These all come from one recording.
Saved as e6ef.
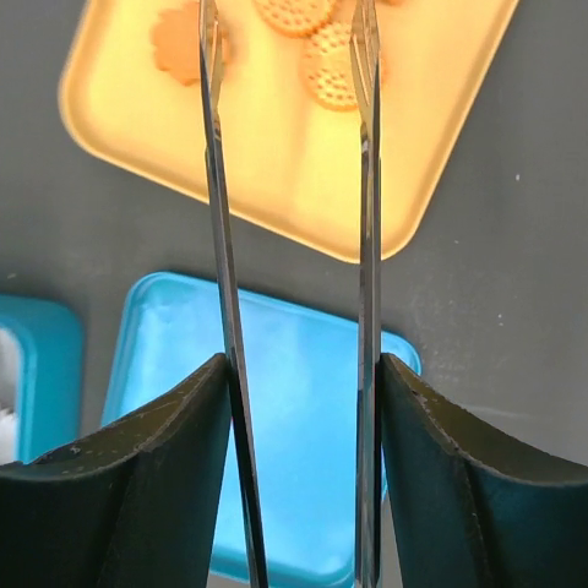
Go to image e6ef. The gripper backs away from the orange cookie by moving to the right.
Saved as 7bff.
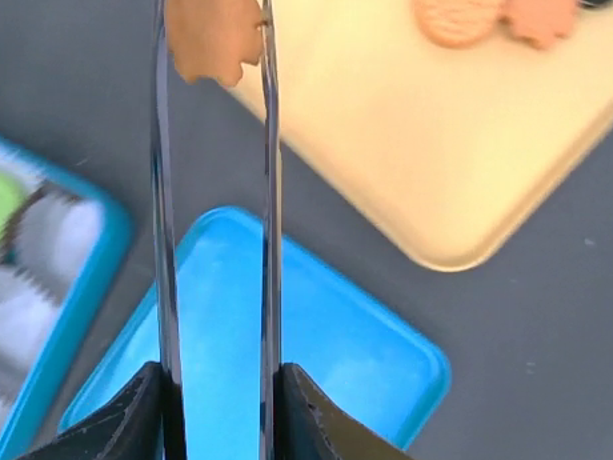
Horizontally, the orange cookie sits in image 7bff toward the right.
